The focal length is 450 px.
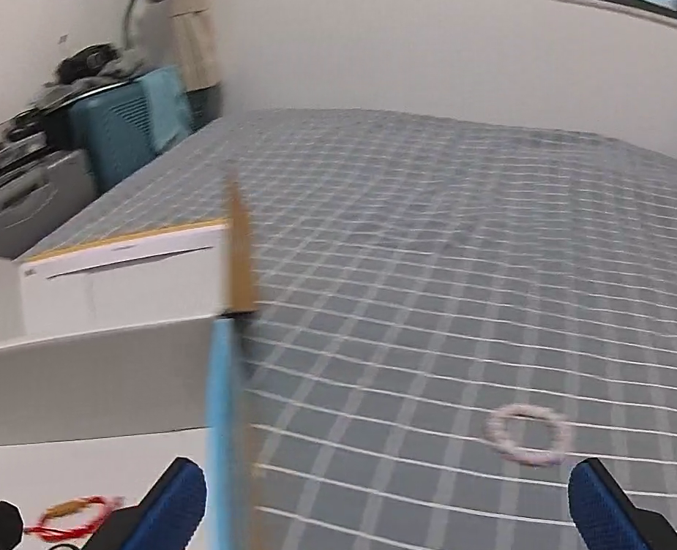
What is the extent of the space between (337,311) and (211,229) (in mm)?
192

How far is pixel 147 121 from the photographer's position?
1136 millimetres

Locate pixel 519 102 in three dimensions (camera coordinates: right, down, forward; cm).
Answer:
(45.3, -46.8, 105.2)

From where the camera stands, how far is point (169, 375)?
13.48 inches

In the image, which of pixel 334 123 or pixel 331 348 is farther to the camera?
pixel 334 123

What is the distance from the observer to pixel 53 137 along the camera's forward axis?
97.8 centimetres

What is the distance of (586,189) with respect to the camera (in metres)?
0.82

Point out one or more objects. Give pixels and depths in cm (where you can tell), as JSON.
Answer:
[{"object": "pink bead bracelet", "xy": [528, 434]}, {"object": "bed", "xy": [454, 273], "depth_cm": 59.7}]

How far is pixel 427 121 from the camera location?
3.693 feet

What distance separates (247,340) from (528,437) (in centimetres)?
30.8

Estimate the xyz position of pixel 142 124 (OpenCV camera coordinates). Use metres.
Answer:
(-0.546, -0.427, 1.121)

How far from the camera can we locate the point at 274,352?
46.9cm

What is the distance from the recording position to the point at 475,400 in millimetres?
392

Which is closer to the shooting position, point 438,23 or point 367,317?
point 367,317

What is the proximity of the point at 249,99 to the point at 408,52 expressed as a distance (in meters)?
0.52

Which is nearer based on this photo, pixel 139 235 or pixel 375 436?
pixel 375 436

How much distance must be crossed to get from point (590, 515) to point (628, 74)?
3.933ft

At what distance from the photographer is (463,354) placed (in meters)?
0.45
